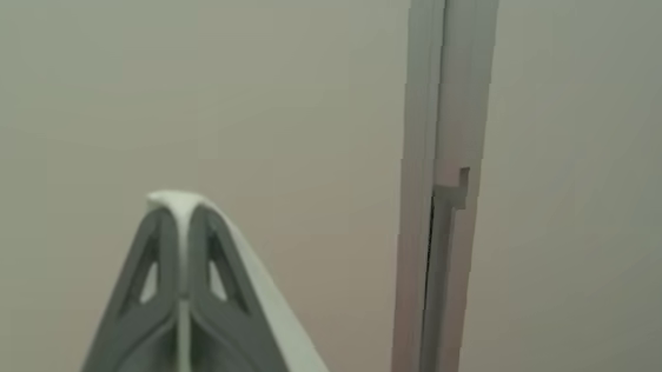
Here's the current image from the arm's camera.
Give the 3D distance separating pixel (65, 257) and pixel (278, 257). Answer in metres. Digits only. 0.159
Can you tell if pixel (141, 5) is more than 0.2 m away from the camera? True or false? True.
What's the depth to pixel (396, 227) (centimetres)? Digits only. 47.4
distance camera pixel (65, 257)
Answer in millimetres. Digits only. 381
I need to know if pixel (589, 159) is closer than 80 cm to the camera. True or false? True.
